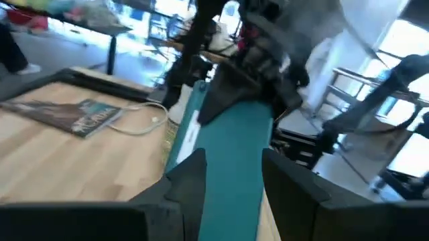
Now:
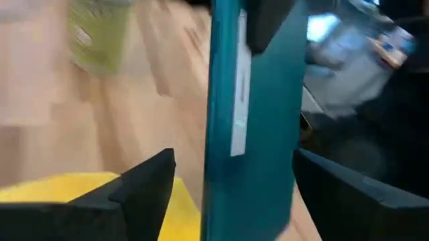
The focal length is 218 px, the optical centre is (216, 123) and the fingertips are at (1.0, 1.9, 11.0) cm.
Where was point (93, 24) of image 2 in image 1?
[173, 137]
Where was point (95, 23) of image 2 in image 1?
[175, 137]
